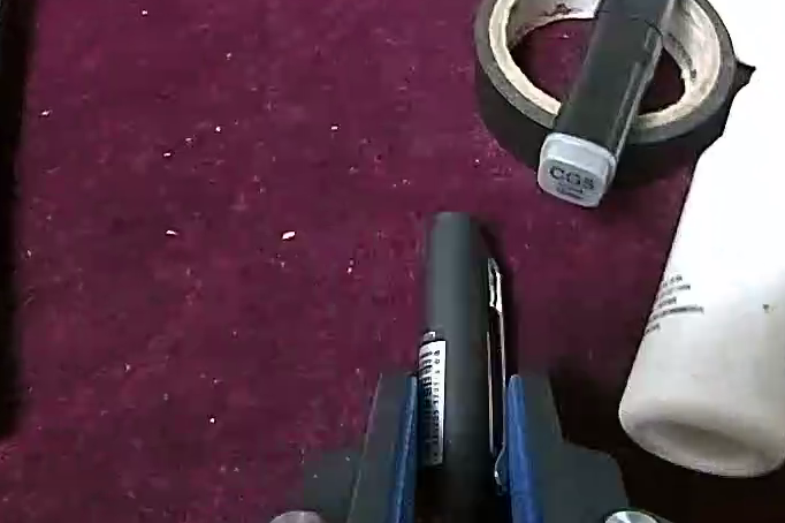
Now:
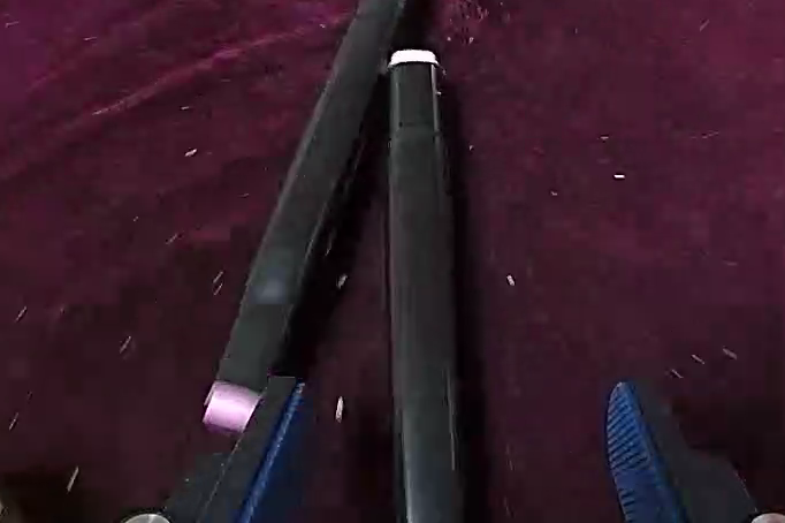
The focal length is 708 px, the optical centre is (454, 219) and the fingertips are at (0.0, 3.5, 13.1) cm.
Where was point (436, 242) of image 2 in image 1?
out of view
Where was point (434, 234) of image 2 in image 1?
out of view
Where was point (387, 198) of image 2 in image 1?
out of view
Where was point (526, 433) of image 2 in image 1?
[42, 235]
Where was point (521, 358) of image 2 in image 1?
[44, 170]
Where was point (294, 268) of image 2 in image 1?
out of view
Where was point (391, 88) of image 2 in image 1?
out of view
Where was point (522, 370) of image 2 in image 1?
[43, 179]
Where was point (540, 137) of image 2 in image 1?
[90, 2]
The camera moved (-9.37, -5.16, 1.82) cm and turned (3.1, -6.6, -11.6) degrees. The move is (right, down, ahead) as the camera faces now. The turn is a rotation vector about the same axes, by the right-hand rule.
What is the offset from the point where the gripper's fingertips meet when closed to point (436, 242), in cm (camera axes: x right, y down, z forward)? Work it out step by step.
Same point in image 1: out of view, so can't triangulate
Depth ~ 15.0 cm
Right of the camera = (x - centre x) * depth / focal length = (436 - 454) * 15.0 / 708 = -0.4 cm
Down from the camera = (y - centre y) * depth / focal length = (242 - 219) * 15.0 / 708 = 0.5 cm
From the fingertips = (right, down, depth) - fingertips = (-0.4, 0.5, 15.0) - (0.0, 3.5, 13.1) = (-0.4, -3.0, 1.9) cm
Would closing now pinch that exact spot? no
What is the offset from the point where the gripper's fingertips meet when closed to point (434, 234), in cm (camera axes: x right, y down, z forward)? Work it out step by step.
Same point in image 1: out of view, so can't triangulate
Depth ~ 15.0 cm
Right of the camera = (x - centre x) * depth / focal length = (434 - 454) * 15.0 / 708 = -0.4 cm
Down from the camera = (y - centre y) * depth / focal length = (234 - 219) * 15.0 / 708 = 0.3 cm
From the fingertips = (right, down, depth) - fingertips = (-0.4, 0.3, 15.0) - (0.0, 3.5, 13.1) = (-0.4, -3.2, 1.9) cm
Would closing now pinch that exact spot? no
